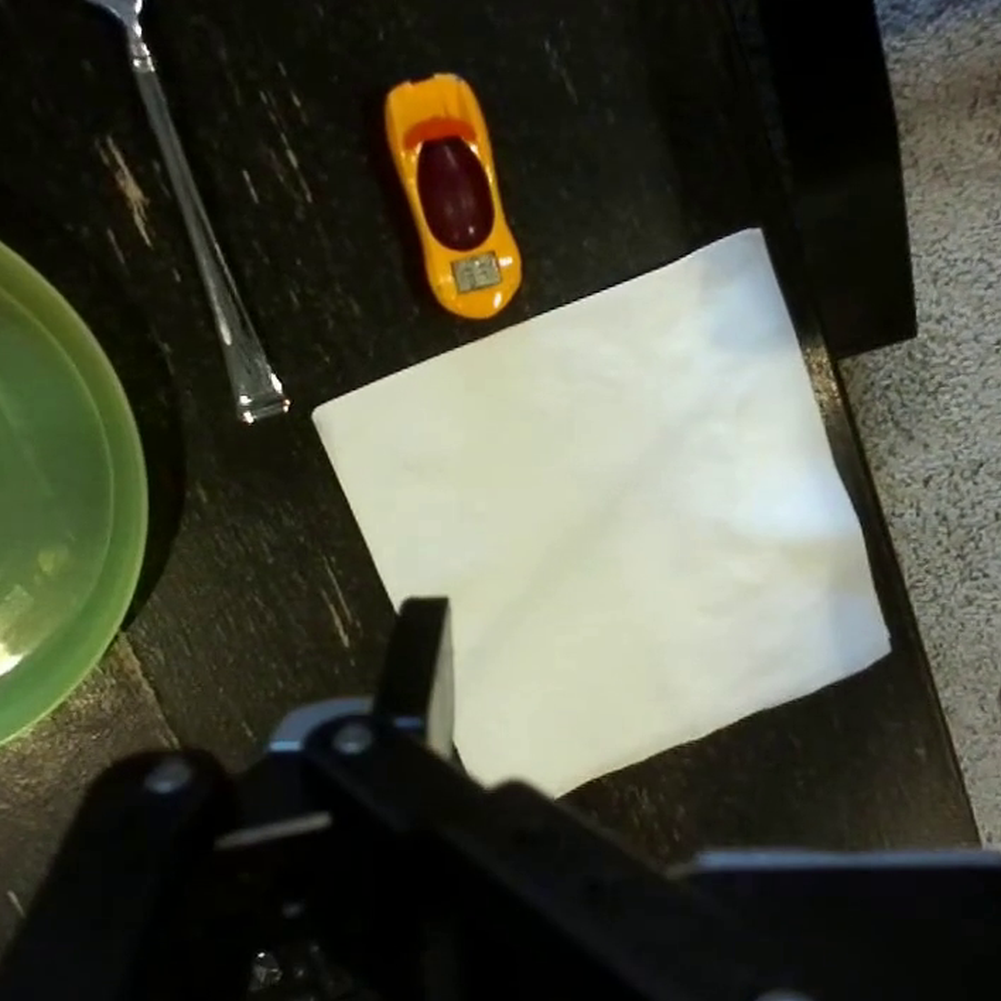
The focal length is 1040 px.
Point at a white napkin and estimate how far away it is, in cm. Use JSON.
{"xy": [618, 528], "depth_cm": 36.5}
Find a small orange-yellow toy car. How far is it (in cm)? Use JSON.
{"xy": [471, 241], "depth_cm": 32.6}
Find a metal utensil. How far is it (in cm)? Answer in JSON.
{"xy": [191, 218], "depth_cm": 32.2}
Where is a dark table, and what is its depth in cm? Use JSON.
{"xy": [604, 78], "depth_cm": 33.8}
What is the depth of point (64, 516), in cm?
33.8
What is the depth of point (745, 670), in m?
0.383
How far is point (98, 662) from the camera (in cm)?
35.0
